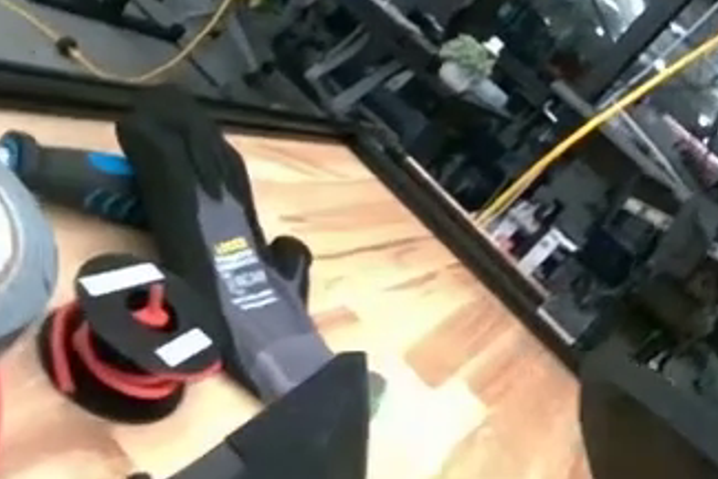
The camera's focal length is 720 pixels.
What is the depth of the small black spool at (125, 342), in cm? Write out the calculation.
Physical size ≈ 7.0 cm
Edge pixels: (71, 397), (185, 283)
Apparent size = sqrt((185 - 71)^2 + (397 - 283)^2) = 161 px
Depth = focal length * physical size / apparent size = 720 * 7.0 / 161 = 31.3 cm
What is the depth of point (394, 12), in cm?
225.3
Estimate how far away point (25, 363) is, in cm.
28.8
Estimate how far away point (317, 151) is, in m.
0.734
